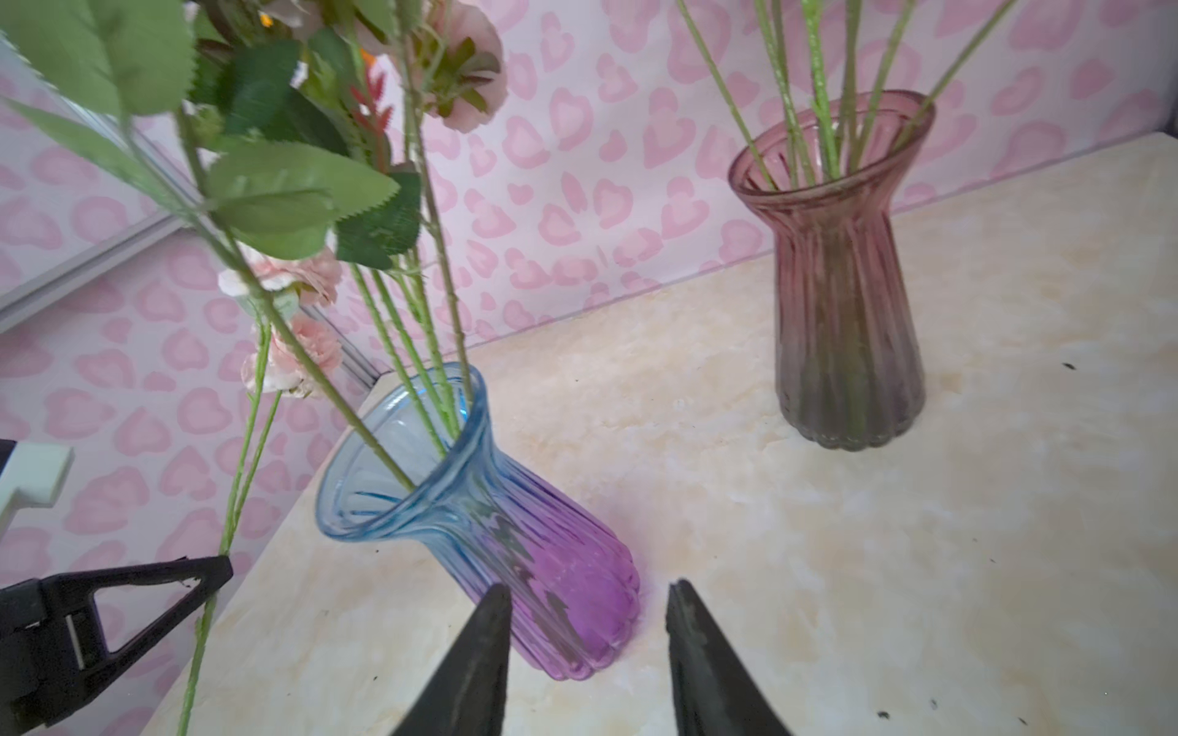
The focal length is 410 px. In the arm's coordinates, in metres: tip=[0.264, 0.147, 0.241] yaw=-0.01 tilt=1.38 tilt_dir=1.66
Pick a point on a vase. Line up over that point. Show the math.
Vase: pixel (500, 527)
Spot straight below the gripper: below the picture
Gap right in the picture: about -0.085 m
Gap up in the picture: about 0.080 m
Picture right, in the arm's axes = (cos(yaw), sin(yaw)) = (cos(-0.01), sin(-0.01)) = (1.000, -0.010)
Picture up, in the arm's axes = (-sin(yaw), cos(yaw)) = (0.010, 1.000)
Move = gap right * picture right + gap up * picture up = -0.085 * (1.000, -0.010) + 0.080 * (0.010, 1.000) = (-0.084, 0.081) m
Goal = tip + move = (0.264, 0.147) + (-0.084, 0.081) = (0.180, 0.228) m
Length of the move = sqrt((-0.084)^2 + 0.081^2) = 0.117 m
Lined up already (within 0.02 m)? 0.117 >= 0.02, so no
